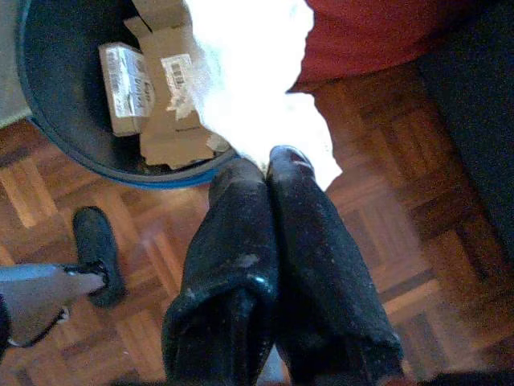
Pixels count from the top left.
What's the grasp width for the small box in centimeters? Roughly is fine. Number only.
Answer:
6
Distance from camera: which is greater, the small box or the white crumpled paper?
Answer:
small box
Compute the real length of the small box. Use centimeters. Roughly is fine. Number only.
Answer:
13
